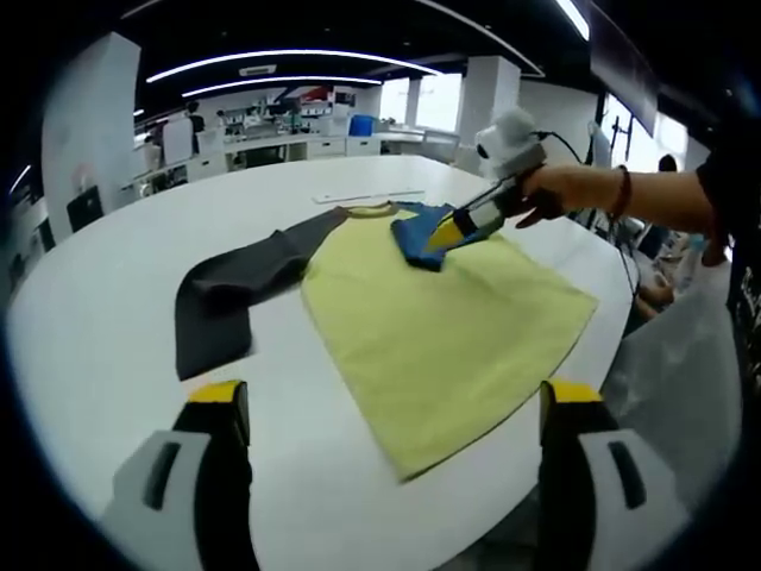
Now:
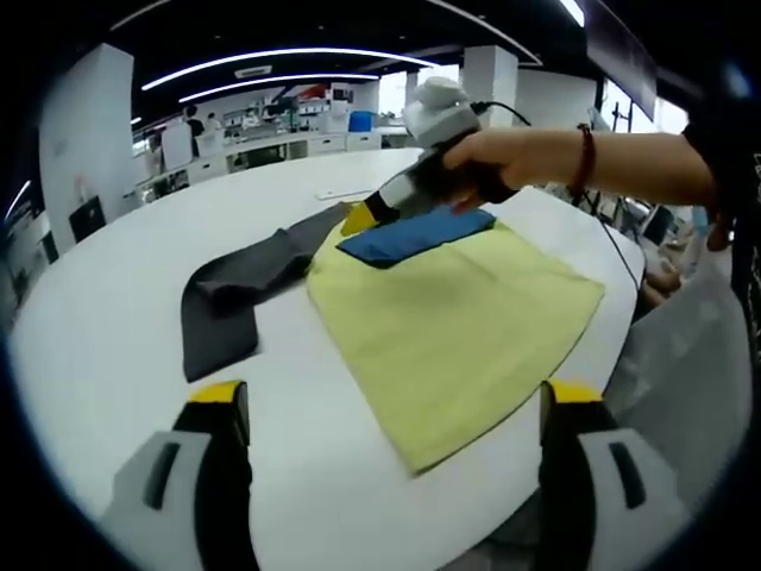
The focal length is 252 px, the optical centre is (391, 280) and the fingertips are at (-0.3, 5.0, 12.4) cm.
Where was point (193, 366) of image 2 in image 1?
[185, 365]
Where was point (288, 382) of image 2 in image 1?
[282, 384]
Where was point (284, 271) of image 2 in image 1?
[280, 274]
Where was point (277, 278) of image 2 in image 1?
[272, 280]
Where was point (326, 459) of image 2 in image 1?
[317, 464]
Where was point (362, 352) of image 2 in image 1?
[354, 357]
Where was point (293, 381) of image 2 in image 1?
[287, 383]
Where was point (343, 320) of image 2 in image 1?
[337, 325]
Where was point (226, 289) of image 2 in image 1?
[221, 289]
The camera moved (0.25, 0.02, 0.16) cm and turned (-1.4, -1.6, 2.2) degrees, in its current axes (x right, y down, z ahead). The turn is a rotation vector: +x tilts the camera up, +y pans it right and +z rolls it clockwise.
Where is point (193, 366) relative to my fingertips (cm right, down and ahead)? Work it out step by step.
Match in image 1: (185, 365)
Lens distortion: too large to triangulate
Estimated depth ≈ 17.5 cm
Right of the camera ≈ -19.1 cm
Down from the camera ≈ 8.3 cm
From the fingertips = (right, down, depth) - fingertips = (-19.1, 8.3, 17.5) - (-0.3, 5.0, 12.4) = (-18.8, 3.3, 5.1) cm
Between the fingers? no
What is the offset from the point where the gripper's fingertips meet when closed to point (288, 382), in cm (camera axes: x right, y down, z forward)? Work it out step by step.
Match in image 1: (282, 384)
Lens distortion: too large to triangulate
Estimated depth ≈ 18.2 cm
Right of the camera ≈ -8.5 cm
Down from the camera ≈ 8.3 cm
From the fingertips = (right, down, depth) - fingertips = (-8.5, 8.3, 18.2) - (-0.3, 5.0, 12.4) = (-8.2, 3.3, 5.8) cm
Between the fingers? no
